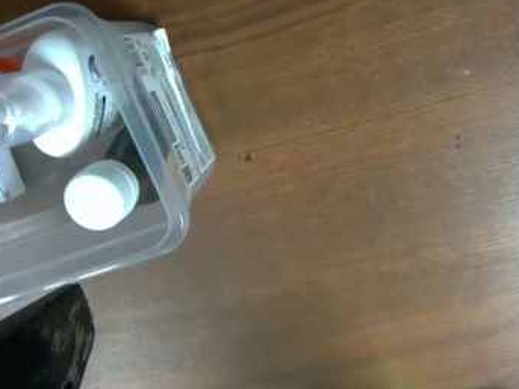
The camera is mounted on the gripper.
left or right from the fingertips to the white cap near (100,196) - left
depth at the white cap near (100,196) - 229 mm
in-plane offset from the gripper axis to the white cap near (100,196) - left 100 mm, down 52 mm
